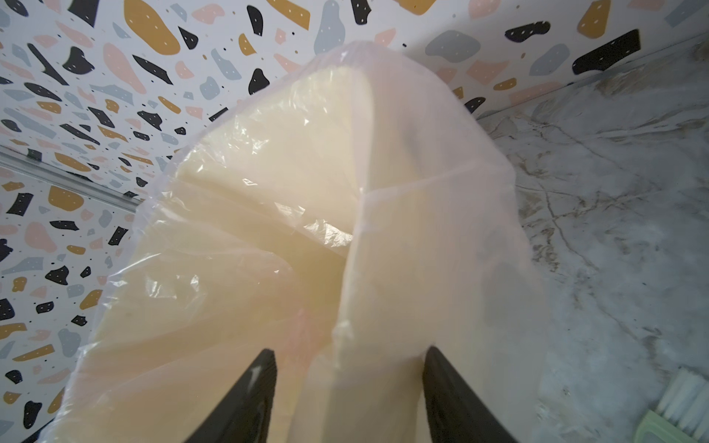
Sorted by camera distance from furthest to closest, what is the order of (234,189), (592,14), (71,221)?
(71,221) → (592,14) → (234,189)

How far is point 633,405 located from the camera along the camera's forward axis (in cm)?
19.0

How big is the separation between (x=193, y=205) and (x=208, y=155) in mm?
40

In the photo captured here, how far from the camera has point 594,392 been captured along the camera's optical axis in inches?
8.00

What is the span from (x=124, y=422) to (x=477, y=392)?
19.7 cm

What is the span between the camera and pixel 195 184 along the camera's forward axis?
0.639 ft

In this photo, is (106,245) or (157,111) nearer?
(157,111)

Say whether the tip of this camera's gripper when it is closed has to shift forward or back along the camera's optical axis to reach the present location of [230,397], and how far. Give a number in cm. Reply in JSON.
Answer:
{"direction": "back", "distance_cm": 2.5}

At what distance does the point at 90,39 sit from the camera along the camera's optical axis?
1.110 feet

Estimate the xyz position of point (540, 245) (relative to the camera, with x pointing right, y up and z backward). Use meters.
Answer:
(0.202, -0.026, -0.261)

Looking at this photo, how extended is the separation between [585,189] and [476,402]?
0.963ft

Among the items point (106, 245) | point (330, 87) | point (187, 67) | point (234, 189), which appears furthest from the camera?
point (106, 245)

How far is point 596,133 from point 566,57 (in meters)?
0.099

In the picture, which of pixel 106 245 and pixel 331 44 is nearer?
pixel 331 44

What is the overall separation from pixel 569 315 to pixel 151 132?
2.248ft

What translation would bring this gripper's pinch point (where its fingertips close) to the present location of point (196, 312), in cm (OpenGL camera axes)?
(-11.2, -1.4, -9.1)

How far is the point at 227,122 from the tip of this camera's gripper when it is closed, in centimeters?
15.3

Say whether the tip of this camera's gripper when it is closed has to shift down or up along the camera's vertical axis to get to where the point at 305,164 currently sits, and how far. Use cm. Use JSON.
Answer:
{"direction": "up", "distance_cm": 8.6}

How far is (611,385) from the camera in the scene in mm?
200

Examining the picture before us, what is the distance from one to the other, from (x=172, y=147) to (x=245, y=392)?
59.1cm

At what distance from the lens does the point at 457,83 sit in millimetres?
340

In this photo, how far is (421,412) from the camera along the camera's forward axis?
0.307 feet

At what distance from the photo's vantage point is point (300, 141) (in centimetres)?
15.8

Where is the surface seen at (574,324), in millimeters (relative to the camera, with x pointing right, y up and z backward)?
(204, -89, -225)

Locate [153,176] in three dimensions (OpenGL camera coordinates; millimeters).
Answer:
(-489, 100, -621)

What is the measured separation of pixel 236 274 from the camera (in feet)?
0.677

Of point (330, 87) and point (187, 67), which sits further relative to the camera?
point (187, 67)
